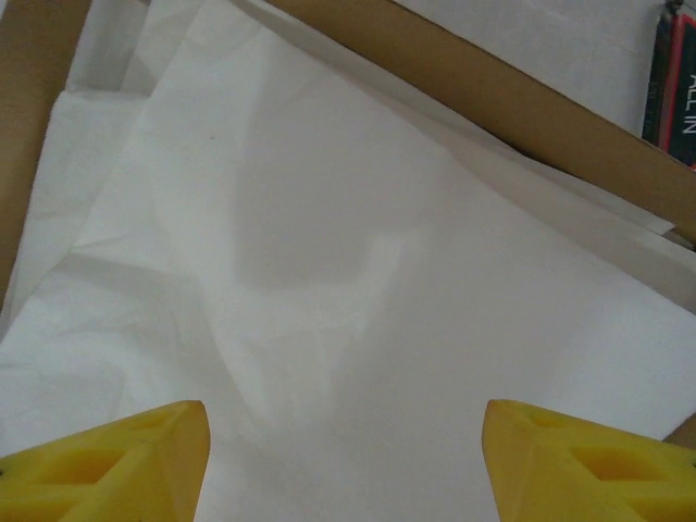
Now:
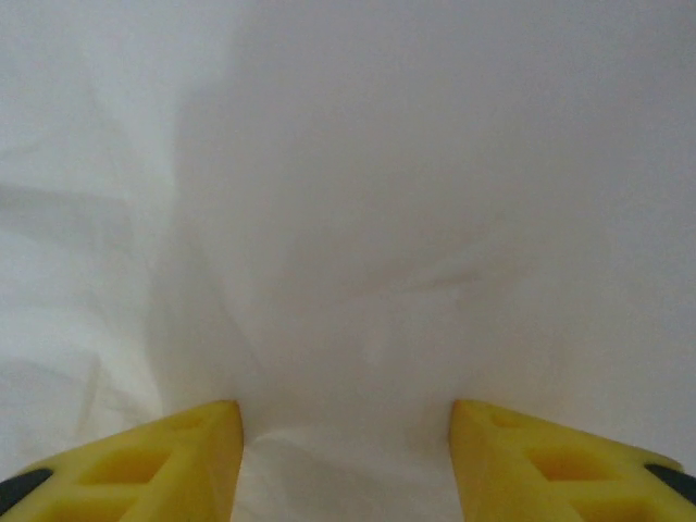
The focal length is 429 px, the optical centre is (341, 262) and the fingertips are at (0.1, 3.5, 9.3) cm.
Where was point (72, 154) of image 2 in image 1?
[136, 244]
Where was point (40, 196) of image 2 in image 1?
[115, 266]
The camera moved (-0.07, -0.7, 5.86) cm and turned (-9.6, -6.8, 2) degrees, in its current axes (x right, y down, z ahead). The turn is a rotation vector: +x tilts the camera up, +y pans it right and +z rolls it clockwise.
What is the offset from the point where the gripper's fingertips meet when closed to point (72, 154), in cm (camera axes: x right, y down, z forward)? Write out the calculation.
In image 1: (136, 244)
Lens distortion: small
Corrected for the turn = (136, 244) rotated by (9.6, 6.8, -2) degrees = (191, 180)
Disparity in x = 191 - 72 = 119 px
Pixels from centre = 191 - 341 = -150 px
Depth = (focal length × move right - pixels from centre × move ahead) / disparity = (429 × (-0.07) - (-150) × 5.86) / 119 = (-30.03 - (-879)) / 119 = 848.97 / 119 = 7.1 cm
Right of the camera = (x - centre x) × depth / focal length = (72 - 341) × 7.1 / 429 = -4.5 cm
Down from the camera = (y - centre y) × depth / focal length = (154 - 262) × 7.1 / 429 = -1.8 cm
Offset = (right, down, depth) - fingertips = (-4.5, -1.8, 7.1) - (0.1, 3.5, 9.3) = (-4.6, -5.3, -2.2) cm
Between the fingers? no
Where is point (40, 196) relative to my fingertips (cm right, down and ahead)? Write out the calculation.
In image 1: (115, 266)
Lens distortion: small
Corrected for the turn = (115, 266) rotated by (9.6, 6.8, -2) degrees = (174, 202)
Disparity in x = 174 - 40 = 134 px
Pixels from centre = 174 - 341 = -167 px
Depth = (focal length × move right - pixels from centre × move ahead) / disparity = (429 × (-0.07) - (-167) × 5.86) / 134 = (-30.03 - (-978.62)) / 134 = 948.59 / 134 = 7.1 cm
Right of the camera = (x - centre x) × depth / focal length = (40 - 341) × 7.1 / 429 = -5.0 cm
Down from the camera = (y - centre y) × depth / focal length = (196 - 262) × 7.1 / 429 = -1.1 cm
Offset = (right, down, depth) - fingertips = (-5.0, -1.1, 7.1) - (0.1, 3.5, 9.3) = (-5.1, -4.6, -2.2) cm
Between the fingers? no
